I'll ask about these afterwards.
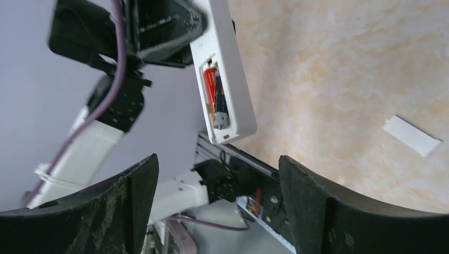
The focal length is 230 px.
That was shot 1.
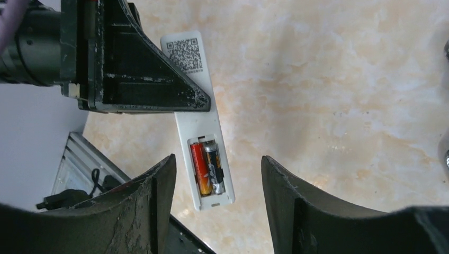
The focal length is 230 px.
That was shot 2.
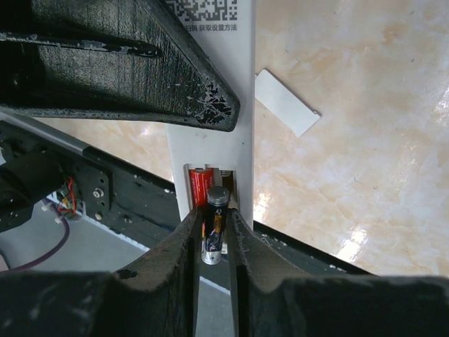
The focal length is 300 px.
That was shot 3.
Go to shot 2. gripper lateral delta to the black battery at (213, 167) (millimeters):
5 to the left
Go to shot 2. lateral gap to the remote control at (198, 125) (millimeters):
18 to the left
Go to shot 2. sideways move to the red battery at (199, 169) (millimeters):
16 to the left
